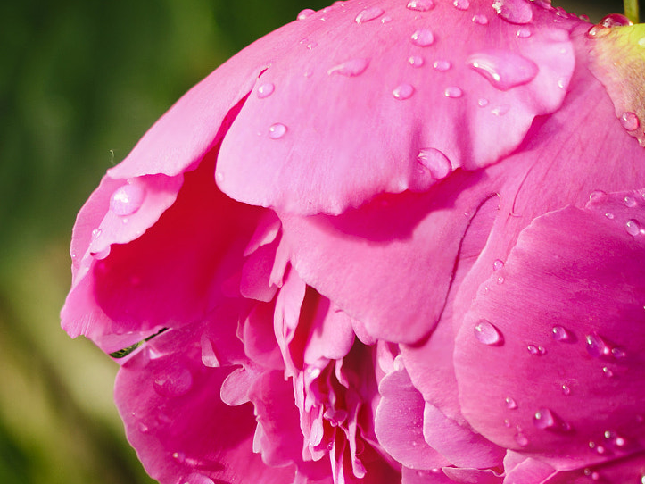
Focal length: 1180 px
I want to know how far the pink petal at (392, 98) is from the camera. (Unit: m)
Estimated at 0.115 meters.
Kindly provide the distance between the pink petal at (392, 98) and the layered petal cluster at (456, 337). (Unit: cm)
Approximately 2.5 centimeters.
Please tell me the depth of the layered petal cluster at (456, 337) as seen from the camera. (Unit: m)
The camera is 0.111 meters from the layered petal cluster at (456, 337).
